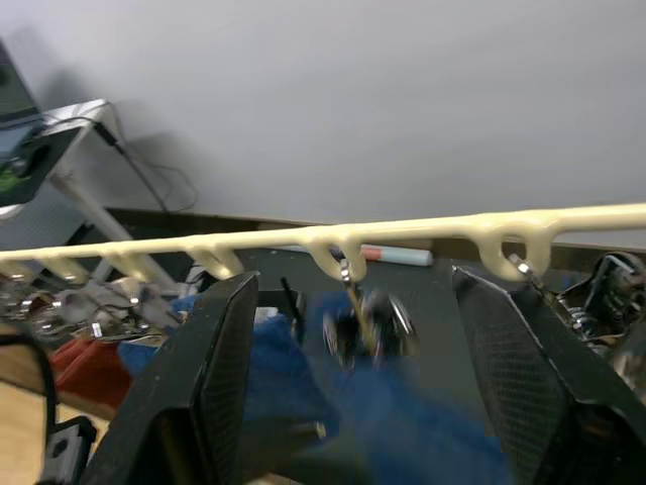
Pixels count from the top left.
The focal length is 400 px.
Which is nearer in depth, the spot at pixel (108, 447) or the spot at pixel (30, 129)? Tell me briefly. That would be the spot at pixel (108, 447).
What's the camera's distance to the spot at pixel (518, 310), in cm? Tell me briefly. The camera is 7.3 centimeters from the spot at pixel (518, 310).
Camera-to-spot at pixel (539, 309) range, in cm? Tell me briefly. It's 7.4 centimeters away.
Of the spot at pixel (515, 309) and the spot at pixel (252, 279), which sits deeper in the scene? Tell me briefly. The spot at pixel (252, 279), I'd say.
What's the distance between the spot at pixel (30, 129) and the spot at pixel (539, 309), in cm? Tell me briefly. Approximately 119.1 centimeters.
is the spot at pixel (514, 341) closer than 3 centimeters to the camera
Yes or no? no
